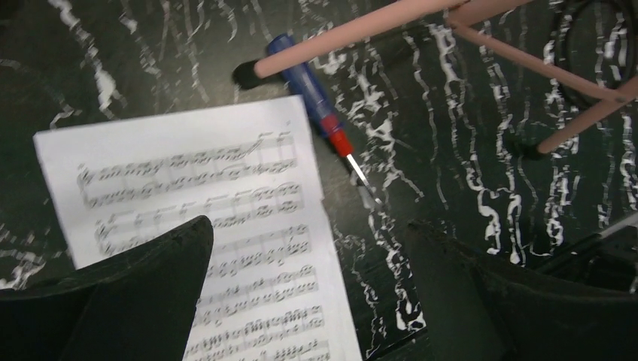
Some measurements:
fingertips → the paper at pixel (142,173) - 18 cm
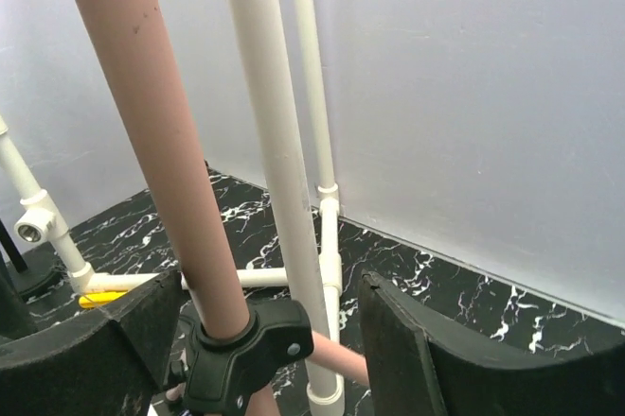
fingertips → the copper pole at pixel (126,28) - 9 cm
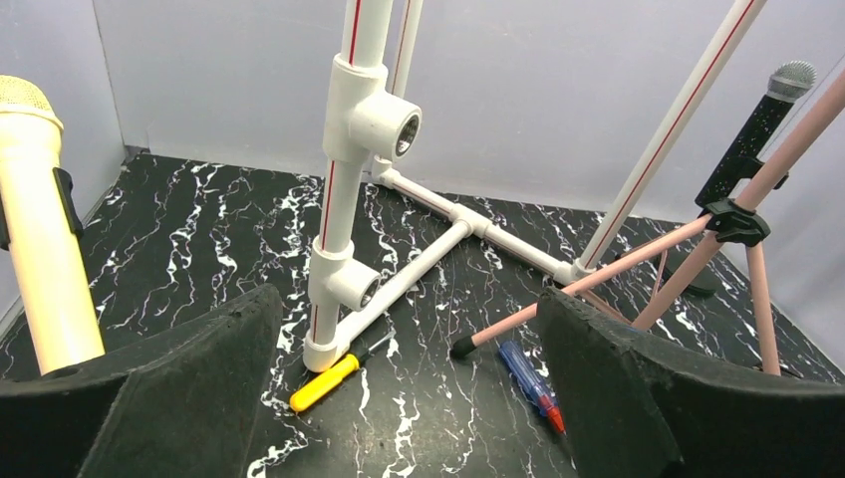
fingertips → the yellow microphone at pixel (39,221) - 26 cm
